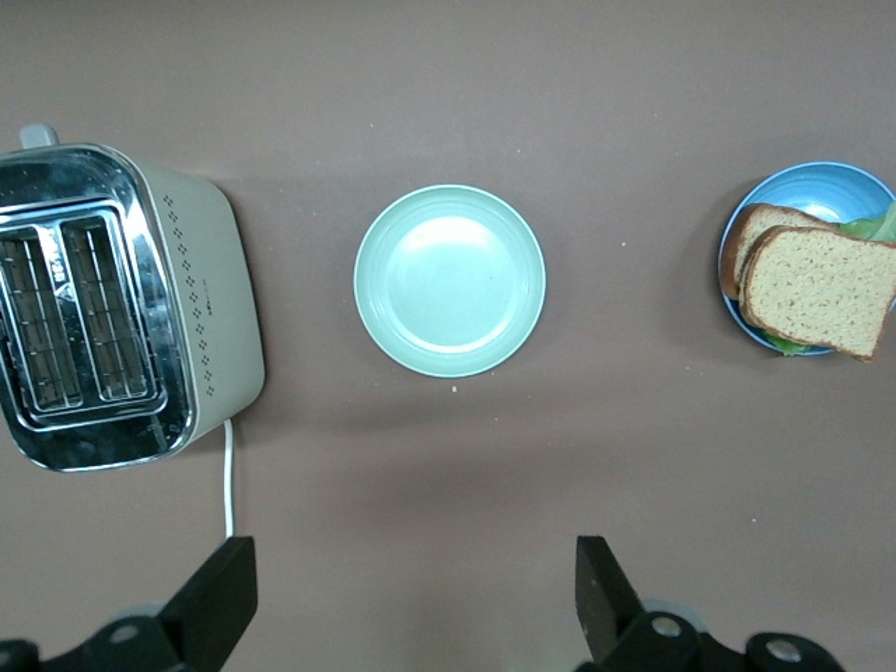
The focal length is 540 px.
Estimate the blue plate at pixel x=450, y=266's real width, not how big it looks in the image. Report lengths in inches. Around 7.8 inches
whats closer to the camera the bread at pixel x=816, y=286 or the toaster The toaster
Work out how far the blue plate at pixel x=450, y=266 is from the camera's viewpoint. Report lengths in inches. Around 22.7 inches
